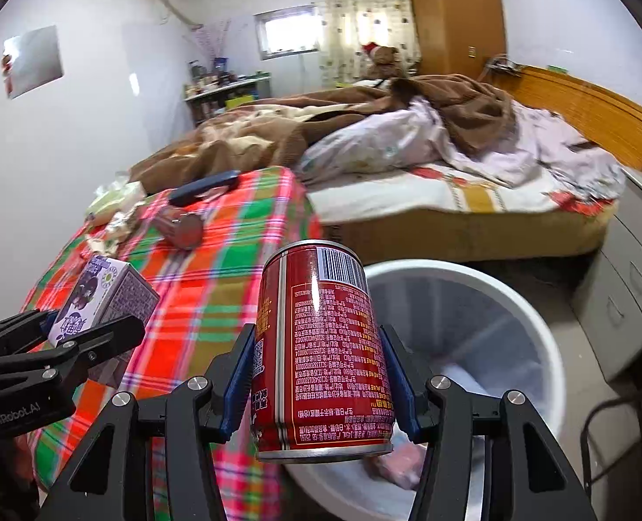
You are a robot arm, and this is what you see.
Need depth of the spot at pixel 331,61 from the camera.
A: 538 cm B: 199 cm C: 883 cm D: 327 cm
B
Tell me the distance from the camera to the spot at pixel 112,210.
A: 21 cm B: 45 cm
B
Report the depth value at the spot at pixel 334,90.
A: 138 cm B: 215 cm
A
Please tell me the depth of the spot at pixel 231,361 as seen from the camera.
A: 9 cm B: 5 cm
A
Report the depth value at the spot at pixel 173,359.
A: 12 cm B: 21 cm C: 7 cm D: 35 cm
B
